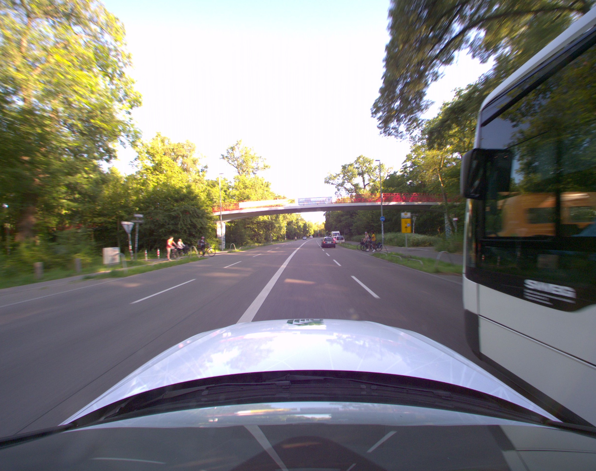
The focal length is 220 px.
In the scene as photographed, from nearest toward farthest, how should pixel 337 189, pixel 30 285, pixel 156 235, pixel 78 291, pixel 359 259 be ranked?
pixel 78 291, pixel 30 285, pixel 359 259, pixel 156 235, pixel 337 189

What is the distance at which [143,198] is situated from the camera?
80.3ft

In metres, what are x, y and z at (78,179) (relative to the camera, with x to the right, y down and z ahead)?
(-16.42, -3.99, 16.37)

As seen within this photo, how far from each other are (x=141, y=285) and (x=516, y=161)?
9289mm

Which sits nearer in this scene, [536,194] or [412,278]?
[536,194]

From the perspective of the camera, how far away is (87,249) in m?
14.2

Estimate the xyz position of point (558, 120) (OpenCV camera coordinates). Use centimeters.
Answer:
(179, -78, 156)

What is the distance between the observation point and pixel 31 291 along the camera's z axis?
7.19 m

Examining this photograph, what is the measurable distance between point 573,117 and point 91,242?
2091 centimetres

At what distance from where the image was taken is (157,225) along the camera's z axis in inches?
953

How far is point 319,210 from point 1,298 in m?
29.5

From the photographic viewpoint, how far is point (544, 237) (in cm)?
163

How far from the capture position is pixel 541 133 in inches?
65.0

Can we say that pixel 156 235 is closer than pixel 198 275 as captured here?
No

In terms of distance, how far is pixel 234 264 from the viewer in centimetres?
1278

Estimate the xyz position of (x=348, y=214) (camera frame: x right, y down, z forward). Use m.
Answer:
(11.59, -4.73, 55.58)

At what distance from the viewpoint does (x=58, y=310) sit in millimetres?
4924

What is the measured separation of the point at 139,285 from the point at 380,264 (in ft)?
34.5

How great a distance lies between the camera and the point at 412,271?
944 cm

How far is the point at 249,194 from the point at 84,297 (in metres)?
36.1

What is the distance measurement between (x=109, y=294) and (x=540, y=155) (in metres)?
9.04

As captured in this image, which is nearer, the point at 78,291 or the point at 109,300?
the point at 109,300

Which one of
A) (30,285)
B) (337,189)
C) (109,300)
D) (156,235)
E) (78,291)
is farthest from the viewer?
(337,189)
